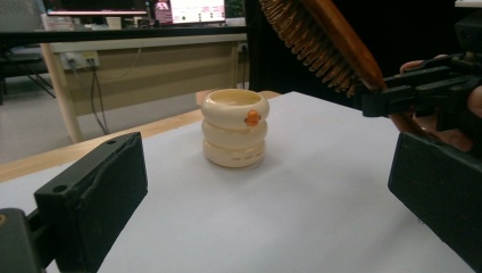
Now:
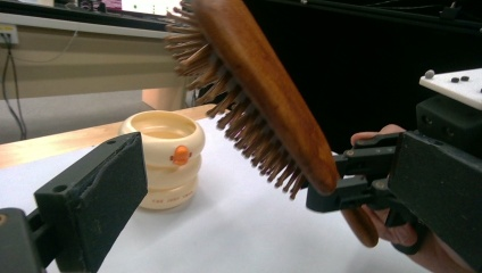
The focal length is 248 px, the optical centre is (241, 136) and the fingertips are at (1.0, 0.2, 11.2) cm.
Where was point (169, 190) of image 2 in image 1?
[245, 150]
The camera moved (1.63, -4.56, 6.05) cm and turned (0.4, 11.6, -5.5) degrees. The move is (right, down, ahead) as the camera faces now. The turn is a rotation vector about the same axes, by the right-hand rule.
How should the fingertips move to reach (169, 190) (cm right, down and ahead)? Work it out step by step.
Match in image 1: (245, 150)
Lens distortion: small
With the camera's turn undone = (245, 150) rotated by (-0.4, -11.6, 5.5) degrees = (193, 150)
Parallax in y = 150 - 190 = -40 px
Pixels from centre = 150 - 136 = 14 px
Depth = (focal length · move down - pixels from centre · move ahead) / parallax = (248 · (-4.56) - 14 · 6.05) / (-40) = (-1130.88 - 84.7) / (-40) = -1215.58 / (-40) = 30.4 cm
Right of the camera = (x - centre x) · depth / focal length = (169 - 241) · 30.4 / 248 = -8.8 cm
Down from the camera = (y - centre y) · depth / focal length = (190 - 136) · 30.4 / 248 = 6.6 cm
Offset = (right, down, depth) - fingertips = (-8.8, 6.6, 30.4) - (1.0, 0.2, 11.2) = (-9.8, 6.4, 19.2) cm
Would closing now pinch that exact spot? no
